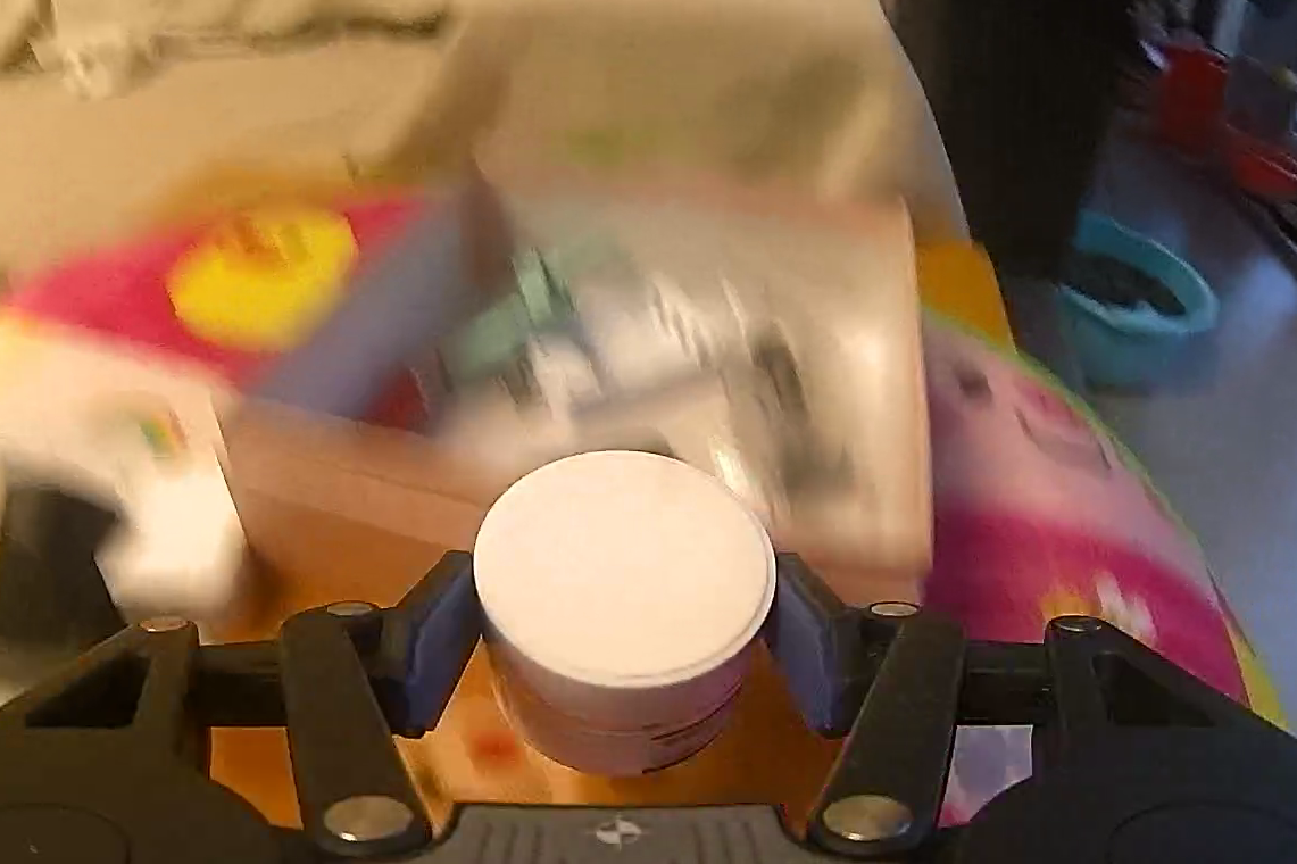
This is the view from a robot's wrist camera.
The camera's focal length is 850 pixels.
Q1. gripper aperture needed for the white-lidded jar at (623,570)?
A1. approx. 4.1 cm

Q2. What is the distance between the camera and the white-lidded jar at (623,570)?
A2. approx. 11.8 cm

